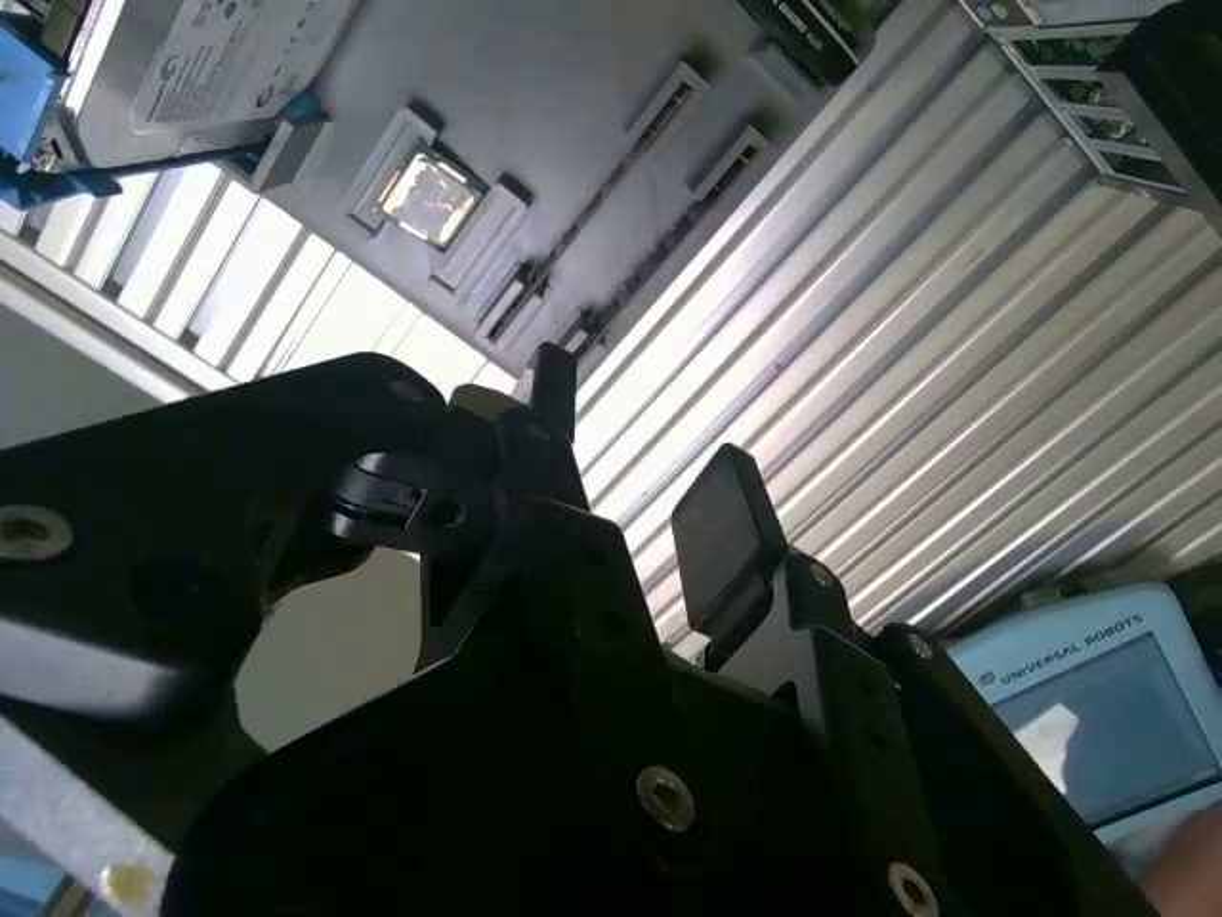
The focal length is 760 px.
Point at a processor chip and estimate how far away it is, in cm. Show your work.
Pixel: (430, 199)
Edges: (395, 173), (463, 222)
Apparent span = √((463 − 395)² + (222 − 173)²) = 84 px
Physical span ≈ 3.4 cm
Depth = focal length × physical span / apparent span = 760 × 3.4 / 84 = 30.8 cm
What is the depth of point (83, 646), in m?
0.061
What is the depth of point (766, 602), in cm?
12.1
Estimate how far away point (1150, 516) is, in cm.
41.8
